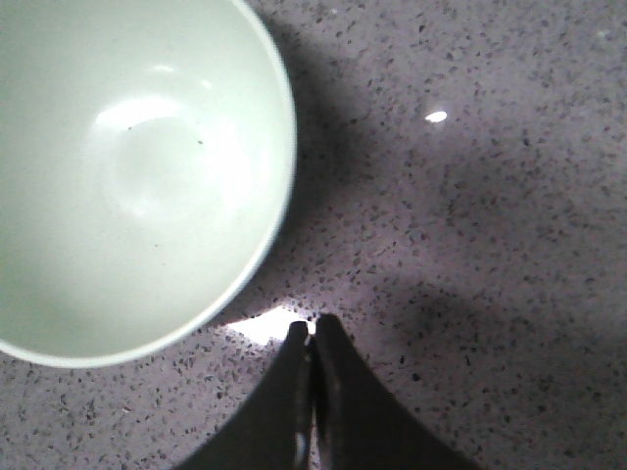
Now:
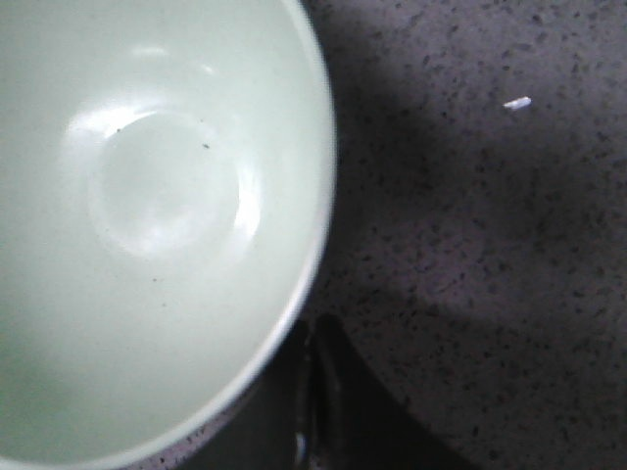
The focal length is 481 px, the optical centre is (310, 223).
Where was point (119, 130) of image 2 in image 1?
[130, 128]
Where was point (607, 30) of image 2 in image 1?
[500, 66]
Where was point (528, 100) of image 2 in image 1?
[443, 114]
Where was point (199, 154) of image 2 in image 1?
[194, 148]
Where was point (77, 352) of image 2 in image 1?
[94, 296]
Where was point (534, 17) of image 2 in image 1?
[448, 54]
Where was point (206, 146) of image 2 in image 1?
[200, 142]
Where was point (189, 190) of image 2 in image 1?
[185, 176]
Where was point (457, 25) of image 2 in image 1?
[392, 58]
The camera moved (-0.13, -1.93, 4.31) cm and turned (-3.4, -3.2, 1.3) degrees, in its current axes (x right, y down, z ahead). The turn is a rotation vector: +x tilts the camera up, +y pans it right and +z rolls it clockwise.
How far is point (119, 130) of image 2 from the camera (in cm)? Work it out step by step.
Match in image 1: (130, 128)
Lens distortion: small
Corrected for the turn = (130, 128) rotated by (3.4, 3.2, -1.3) degrees = (155, 104)
Disparity in x = 155 - 119 = 36 px
Pixels from centre = 155 - 310 = -155 px
Depth = (focal length * move right - pixels from centre * move ahead) / disparity = (481 * (-0.13) - (-155) * 4.31) / 36 = (-62.53 - (-668.05)) / 36 = 605.52 / 36 = 16.8 cm
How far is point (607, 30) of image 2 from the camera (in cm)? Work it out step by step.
Match in image 1: (500, 66)
Lens distortion: small
Corrected for the turn = (500, 66) rotated by (3.4, 3.2, -1.3) degrees = (532, 25)
Disparity in x = 532 - 607 = -75 px
Pixels from centre = 532 - 310 = 222 px
Depth = (focal length * move right - pixels from centre * move ahead) / disparity = (481 * (-0.13) - 222 * 4.31) / (-75) = (-62.53 - 956.82) / (-75) = -1019.35 / (-75) = 13.6 cm
